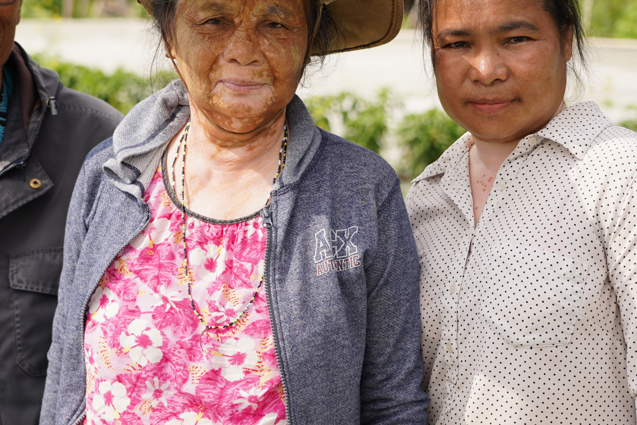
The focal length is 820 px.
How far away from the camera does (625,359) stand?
1.60 metres

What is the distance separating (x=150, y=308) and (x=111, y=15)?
15449 mm

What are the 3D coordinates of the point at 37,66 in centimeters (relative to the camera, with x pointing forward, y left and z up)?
(217, 77, 40)

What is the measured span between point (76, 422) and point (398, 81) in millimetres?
7122

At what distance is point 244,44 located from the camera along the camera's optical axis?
1599 millimetres

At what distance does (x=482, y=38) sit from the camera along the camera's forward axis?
168 cm

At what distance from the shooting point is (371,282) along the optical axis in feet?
5.39

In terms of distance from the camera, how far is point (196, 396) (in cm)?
155

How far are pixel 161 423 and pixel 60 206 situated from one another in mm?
735

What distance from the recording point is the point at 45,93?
2084 mm

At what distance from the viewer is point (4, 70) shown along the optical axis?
2.13 m

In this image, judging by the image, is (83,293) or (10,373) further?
(10,373)

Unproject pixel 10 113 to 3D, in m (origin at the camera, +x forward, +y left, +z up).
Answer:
(2.03, 0.79, 0.25)

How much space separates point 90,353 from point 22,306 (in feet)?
1.41

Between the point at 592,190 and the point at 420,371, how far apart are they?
0.49 m

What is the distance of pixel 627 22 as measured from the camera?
40.8 ft

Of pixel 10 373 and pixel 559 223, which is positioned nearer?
pixel 559 223

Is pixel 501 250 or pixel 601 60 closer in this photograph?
pixel 501 250

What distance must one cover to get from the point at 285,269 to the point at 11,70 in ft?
3.47

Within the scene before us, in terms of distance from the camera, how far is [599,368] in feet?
5.22

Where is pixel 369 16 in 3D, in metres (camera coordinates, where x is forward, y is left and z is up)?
(1.82, -0.11, 0.44)
